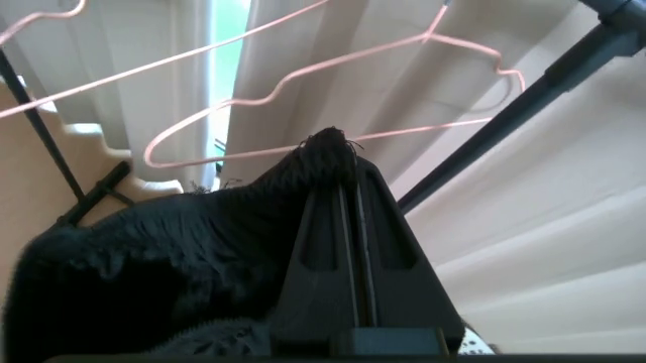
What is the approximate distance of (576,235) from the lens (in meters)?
0.545

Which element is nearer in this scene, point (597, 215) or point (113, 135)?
point (597, 215)

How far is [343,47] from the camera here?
0.488 metres

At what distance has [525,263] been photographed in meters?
0.665

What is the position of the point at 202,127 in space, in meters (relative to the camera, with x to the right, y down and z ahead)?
(-0.305, -0.143, 0.842)

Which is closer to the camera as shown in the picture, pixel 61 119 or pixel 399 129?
pixel 399 129

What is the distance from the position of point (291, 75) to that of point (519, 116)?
0.424 m

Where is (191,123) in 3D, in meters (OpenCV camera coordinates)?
(-0.337, -0.155, 0.849)

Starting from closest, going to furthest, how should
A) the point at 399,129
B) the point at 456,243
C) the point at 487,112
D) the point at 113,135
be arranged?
the point at 487,112 → the point at 399,129 → the point at 456,243 → the point at 113,135

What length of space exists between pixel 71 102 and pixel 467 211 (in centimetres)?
133.2

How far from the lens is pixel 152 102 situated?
88.4 cm

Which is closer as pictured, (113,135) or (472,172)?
(472,172)

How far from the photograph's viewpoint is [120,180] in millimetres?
1232

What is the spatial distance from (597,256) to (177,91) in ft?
3.131

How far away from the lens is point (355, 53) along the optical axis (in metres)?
0.482

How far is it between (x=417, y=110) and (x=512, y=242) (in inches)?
13.16

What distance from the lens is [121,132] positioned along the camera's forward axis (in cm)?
114.3

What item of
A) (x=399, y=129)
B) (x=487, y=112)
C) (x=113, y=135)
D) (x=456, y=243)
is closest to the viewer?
(x=487, y=112)

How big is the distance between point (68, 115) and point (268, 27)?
1.131 m

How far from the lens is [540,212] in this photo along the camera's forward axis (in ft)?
1.792

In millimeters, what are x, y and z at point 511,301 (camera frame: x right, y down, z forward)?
(455, 285, 780)

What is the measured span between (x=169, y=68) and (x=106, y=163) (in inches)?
27.42

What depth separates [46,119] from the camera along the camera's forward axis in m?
1.275
